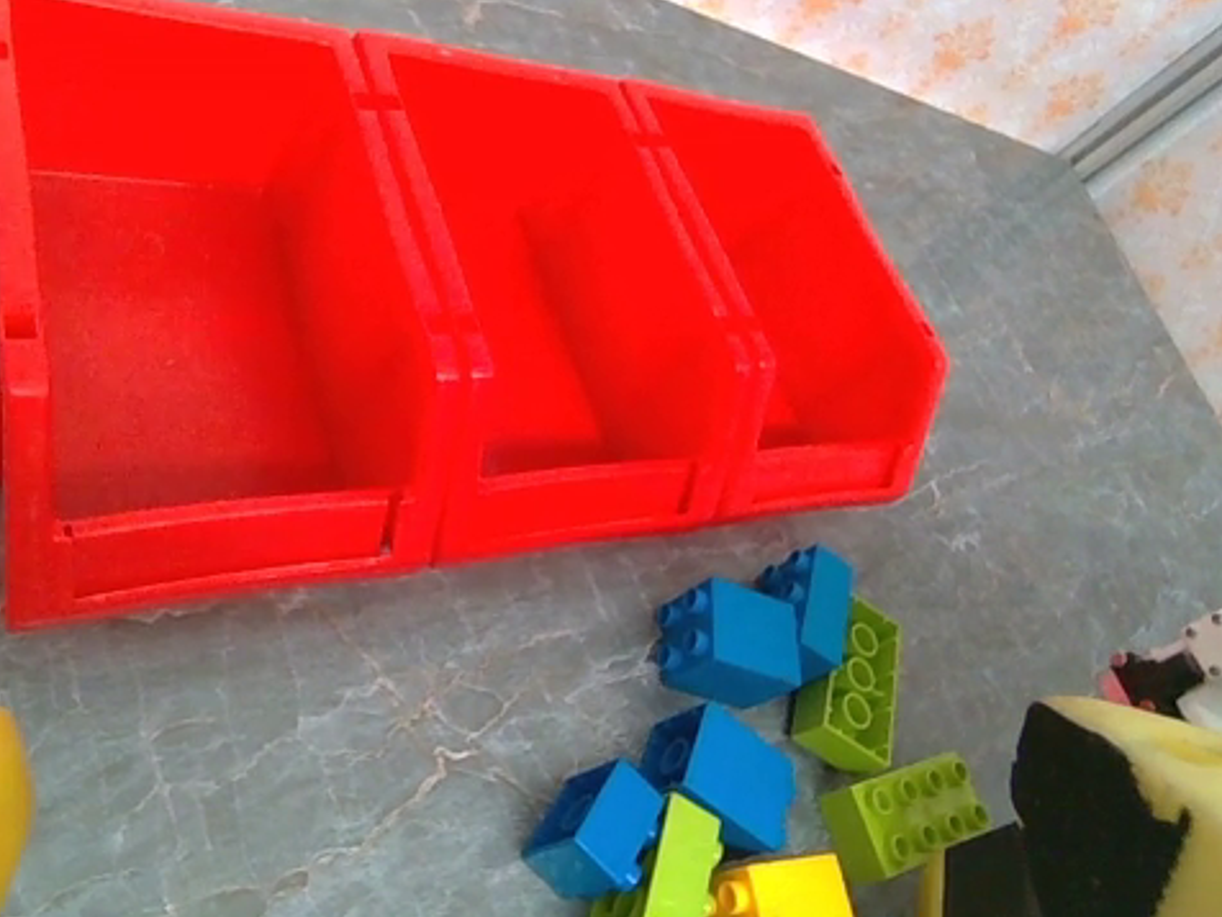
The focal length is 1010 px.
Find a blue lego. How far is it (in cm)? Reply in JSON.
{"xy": [704, 756], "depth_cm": 32.2}
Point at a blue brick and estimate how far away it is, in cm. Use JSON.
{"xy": [602, 820], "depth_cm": 29.4}
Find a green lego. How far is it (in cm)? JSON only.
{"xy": [848, 710], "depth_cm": 38.5}
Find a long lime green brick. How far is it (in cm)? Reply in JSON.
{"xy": [915, 812], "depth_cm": 36.8}
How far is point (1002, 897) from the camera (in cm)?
30.9
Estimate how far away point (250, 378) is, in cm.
34.7
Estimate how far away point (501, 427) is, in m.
0.392
